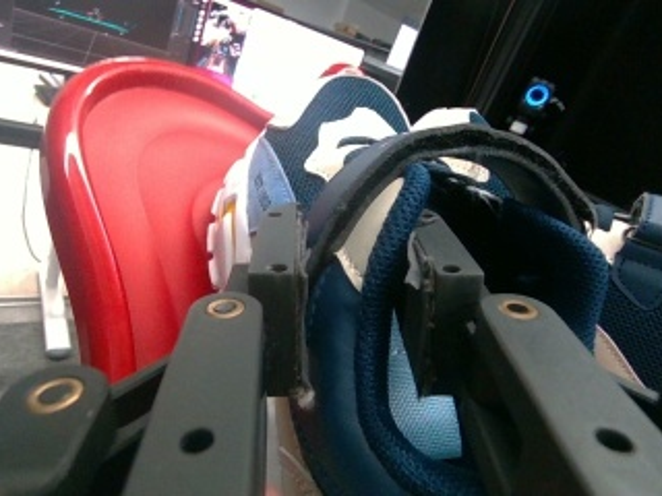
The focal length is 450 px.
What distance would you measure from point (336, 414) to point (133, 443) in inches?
1.73

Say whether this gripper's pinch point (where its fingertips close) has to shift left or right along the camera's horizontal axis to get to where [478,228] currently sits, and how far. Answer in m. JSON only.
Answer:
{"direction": "right", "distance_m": 0.043}

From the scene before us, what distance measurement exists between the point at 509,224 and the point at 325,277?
0.059 meters

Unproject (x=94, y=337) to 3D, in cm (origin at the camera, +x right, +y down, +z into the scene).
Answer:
(-7.9, 3.0, 14.7)

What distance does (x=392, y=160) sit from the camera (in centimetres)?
10.1

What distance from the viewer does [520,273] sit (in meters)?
0.128

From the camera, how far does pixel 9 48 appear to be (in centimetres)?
115.9

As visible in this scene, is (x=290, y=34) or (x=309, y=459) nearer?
(x=309, y=459)

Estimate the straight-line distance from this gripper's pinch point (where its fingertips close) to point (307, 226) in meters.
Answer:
0.008

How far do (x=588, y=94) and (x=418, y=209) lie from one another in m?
1.445

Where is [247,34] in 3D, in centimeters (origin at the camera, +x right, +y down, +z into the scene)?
(-29.5, -75.3, 156.4)

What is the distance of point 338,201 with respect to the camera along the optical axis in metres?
0.098

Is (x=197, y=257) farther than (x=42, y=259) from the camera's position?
No

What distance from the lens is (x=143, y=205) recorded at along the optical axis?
0.183 meters

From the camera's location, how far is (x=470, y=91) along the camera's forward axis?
1.323 meters

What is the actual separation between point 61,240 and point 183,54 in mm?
1541

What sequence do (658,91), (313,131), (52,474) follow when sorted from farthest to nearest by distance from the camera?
(658,91) → (313,131) → (52,474)

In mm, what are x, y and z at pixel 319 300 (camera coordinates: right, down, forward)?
(-3, 11, 97)

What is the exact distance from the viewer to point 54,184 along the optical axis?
16.3 centimetres

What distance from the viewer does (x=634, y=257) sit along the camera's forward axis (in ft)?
0.592

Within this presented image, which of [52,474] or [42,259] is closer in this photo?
[52,474]

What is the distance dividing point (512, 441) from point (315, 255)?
50 mm

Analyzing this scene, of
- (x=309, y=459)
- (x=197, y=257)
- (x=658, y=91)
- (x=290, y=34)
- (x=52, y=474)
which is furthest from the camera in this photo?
(x=290, y=34)

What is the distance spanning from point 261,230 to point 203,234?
0.106m

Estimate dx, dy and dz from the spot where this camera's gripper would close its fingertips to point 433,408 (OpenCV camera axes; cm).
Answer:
(2.5, 4.7, 1.1)

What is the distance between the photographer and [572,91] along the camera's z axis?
1300 mm

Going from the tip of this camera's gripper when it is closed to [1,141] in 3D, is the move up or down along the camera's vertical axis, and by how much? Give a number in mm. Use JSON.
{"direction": "up", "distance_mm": 186}
